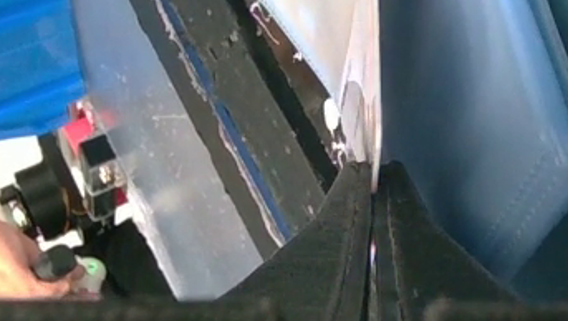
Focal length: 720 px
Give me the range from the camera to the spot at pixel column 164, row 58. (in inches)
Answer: ~15.7 in
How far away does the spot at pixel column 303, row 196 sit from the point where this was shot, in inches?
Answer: ~12.1 in
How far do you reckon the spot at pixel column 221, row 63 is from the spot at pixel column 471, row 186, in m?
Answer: ~0.203 m
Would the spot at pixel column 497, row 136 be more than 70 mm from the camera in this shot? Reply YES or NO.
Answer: YES
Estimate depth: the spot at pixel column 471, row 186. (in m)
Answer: ~0.140 m
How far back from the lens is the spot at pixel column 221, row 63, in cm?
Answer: ~32.5 cm
